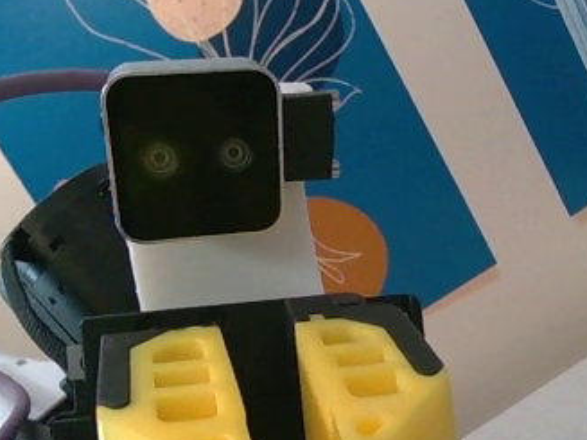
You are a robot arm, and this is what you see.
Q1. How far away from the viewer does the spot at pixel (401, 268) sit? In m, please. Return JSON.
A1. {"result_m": 0.818}

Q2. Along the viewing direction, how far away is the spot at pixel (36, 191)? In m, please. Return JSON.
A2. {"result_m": 0.747}

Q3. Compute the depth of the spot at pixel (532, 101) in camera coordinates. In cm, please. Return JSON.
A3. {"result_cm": 83.4}

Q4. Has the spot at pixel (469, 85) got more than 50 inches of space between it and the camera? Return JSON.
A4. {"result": false}

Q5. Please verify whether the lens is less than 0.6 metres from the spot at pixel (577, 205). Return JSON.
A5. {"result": false}

